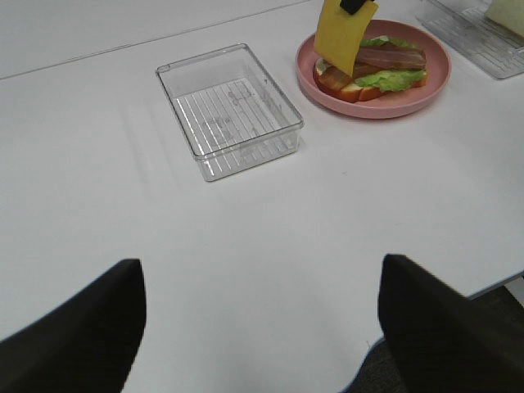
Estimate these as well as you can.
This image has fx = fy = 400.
hand lateral shift for the plate at (x=372, y=107):
Right by 0.145 m.
